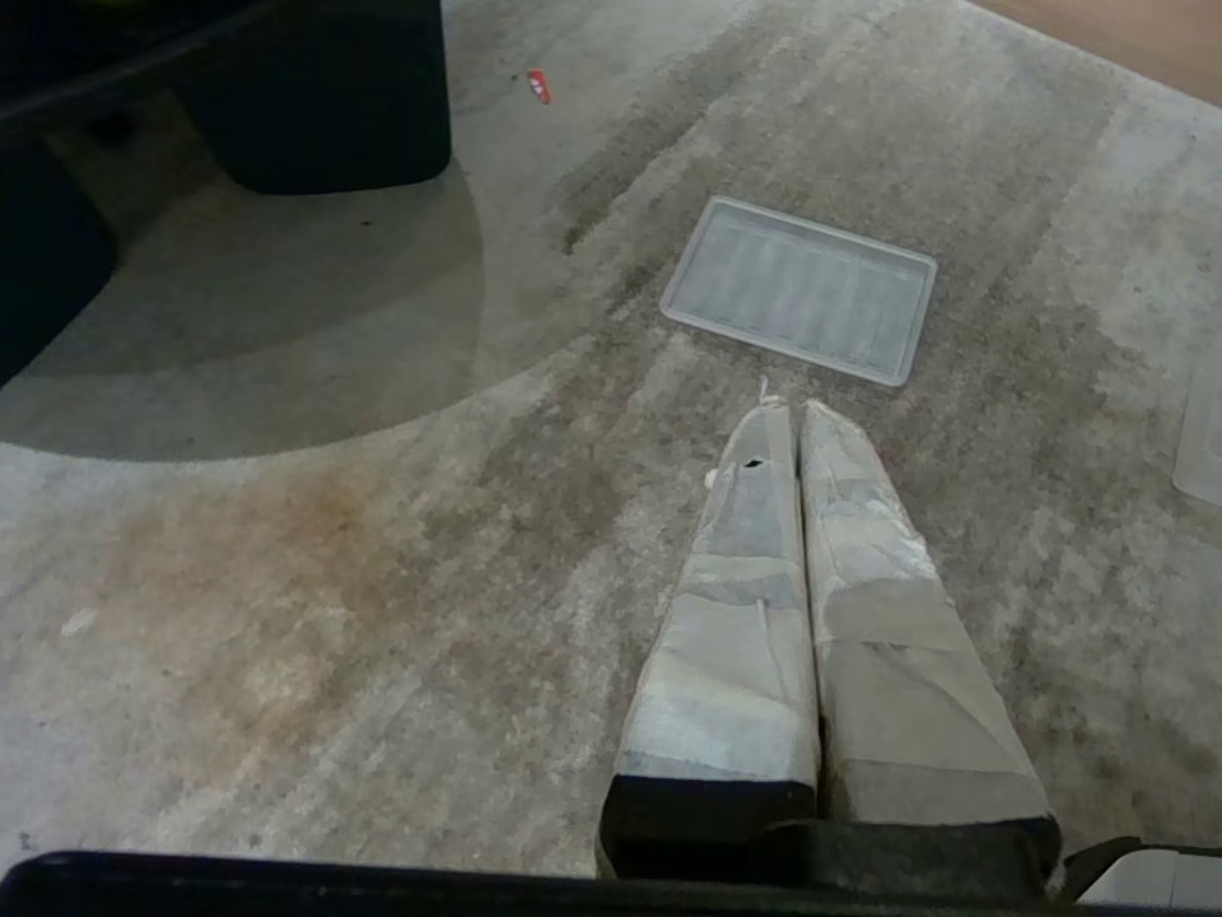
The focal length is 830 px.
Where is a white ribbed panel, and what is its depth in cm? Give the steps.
Pixel: (798, 289)
Opposite edges: (683, 253), (923, 326)
Size in pixels = sqrt((923 - 683)^2 + (326 - 253)^2) = 251 px
Actual size ≈ 27.5 cm
Depth = focal length * actual size / size in pixels = 830 * 27.5 / 251 = 90.9 cm
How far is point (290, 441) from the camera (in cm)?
78.6
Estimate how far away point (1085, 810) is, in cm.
66.9
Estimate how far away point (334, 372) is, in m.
0.83
